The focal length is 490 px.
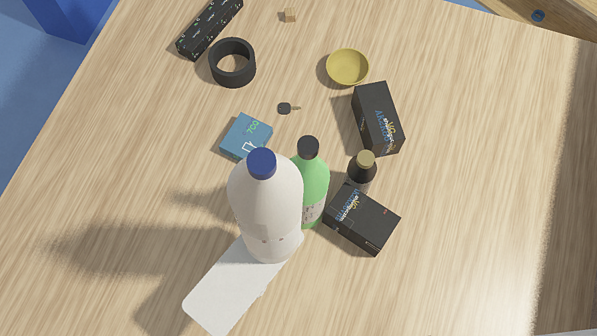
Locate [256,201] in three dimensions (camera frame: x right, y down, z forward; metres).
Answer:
(-0.045, 0.035, 0.522)

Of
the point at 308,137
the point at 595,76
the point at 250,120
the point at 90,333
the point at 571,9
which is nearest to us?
the point at 308,137

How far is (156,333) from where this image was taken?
85.2 cm

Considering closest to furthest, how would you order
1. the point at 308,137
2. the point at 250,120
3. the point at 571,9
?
the point at 308,137, the point at 250,120, the point at 571,9

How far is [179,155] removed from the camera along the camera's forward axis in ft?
3.20

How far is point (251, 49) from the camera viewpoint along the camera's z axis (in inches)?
39.95

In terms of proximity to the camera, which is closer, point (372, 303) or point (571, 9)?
point (372, 303)

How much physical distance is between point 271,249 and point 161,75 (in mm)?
551

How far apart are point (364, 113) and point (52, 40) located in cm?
164.3

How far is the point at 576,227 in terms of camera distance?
3.061ft

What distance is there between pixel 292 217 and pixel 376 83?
0.48 meters

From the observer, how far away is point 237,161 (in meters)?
0.97

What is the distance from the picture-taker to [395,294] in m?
0.88

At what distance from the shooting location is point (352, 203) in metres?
0.87

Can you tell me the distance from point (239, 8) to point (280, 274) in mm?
600

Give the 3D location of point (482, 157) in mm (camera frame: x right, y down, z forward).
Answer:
(369, -22, 985)

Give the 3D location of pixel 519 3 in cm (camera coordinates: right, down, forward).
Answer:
(95.5, -71.0, 212.0)

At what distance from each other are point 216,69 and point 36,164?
399mm

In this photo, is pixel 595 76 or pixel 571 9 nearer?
pixel 595 76

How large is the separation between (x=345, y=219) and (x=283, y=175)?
36.3cm

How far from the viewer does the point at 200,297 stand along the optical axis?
0.74 meters

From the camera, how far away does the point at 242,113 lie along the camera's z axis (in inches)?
38.54

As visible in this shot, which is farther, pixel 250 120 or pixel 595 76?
pixel 595 76
